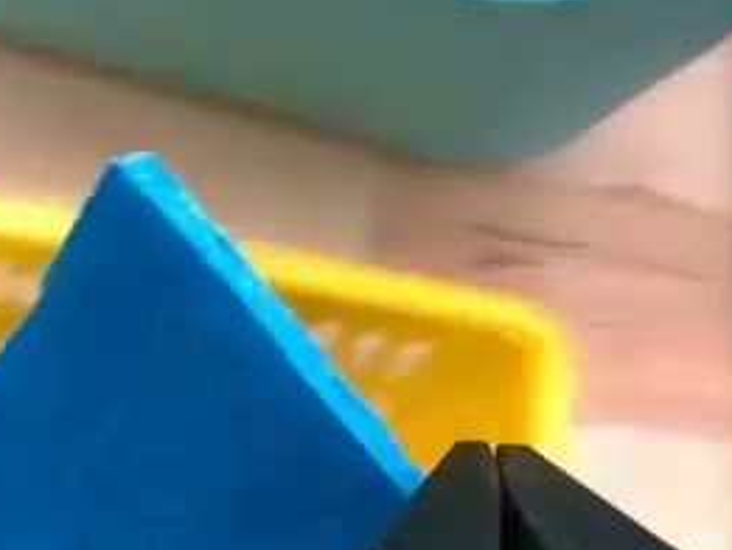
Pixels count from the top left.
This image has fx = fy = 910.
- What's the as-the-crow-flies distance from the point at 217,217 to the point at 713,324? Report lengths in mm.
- 114 millimetres
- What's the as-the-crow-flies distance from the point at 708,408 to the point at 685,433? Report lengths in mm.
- 9 millimetres
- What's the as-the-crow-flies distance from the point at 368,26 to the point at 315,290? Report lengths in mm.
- 43 millimetres
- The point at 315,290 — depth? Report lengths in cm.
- 14.9 centimetres
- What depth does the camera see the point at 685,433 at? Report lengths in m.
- 0.197 metres
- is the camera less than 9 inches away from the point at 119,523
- yes
